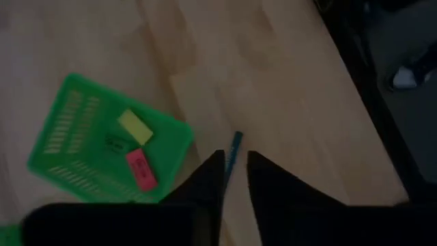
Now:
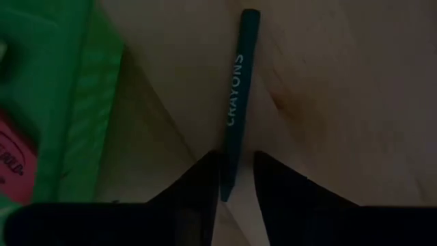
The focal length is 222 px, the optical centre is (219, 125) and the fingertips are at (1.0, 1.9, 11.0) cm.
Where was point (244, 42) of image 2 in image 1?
[235, 143]
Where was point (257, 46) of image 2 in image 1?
[240, 144]
